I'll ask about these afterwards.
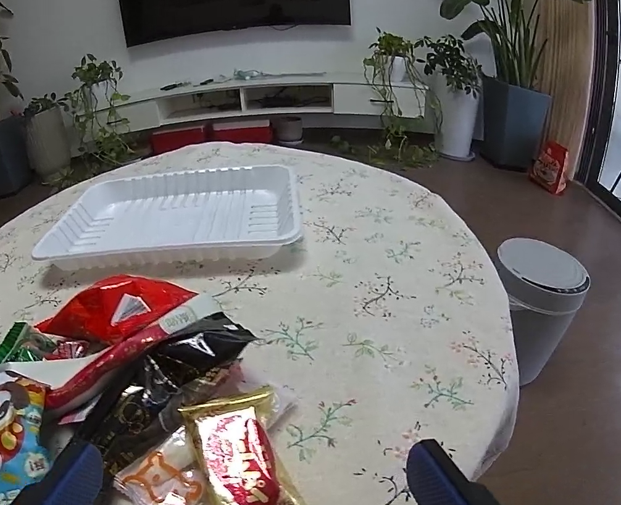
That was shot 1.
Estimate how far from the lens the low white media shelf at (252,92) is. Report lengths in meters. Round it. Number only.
2.12
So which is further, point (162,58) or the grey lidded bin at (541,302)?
point (162,58)
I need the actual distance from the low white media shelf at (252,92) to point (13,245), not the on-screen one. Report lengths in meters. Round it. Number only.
1.97
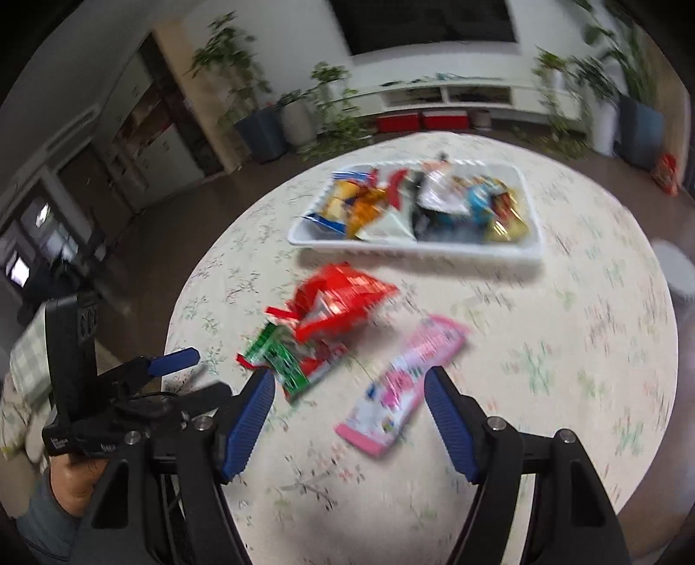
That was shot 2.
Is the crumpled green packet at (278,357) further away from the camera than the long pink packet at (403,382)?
Yes.
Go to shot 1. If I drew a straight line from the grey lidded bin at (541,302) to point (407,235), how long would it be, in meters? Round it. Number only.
0.42
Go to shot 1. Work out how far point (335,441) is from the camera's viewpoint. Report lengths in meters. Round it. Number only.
0.19
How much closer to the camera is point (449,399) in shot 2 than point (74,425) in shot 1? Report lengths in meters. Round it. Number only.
0.08
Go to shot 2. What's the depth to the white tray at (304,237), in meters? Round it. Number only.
0.30
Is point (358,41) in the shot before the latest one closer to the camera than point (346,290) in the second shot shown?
No.
